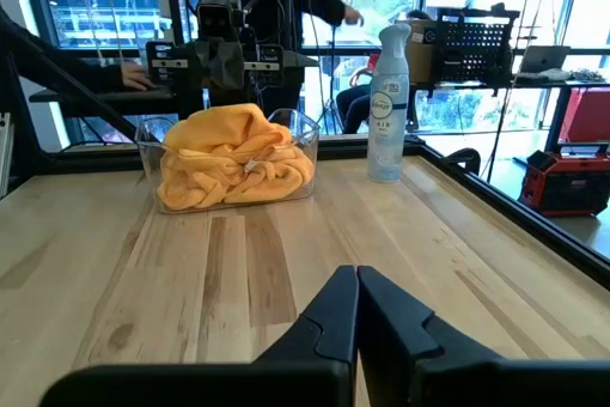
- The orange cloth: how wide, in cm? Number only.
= 17.9
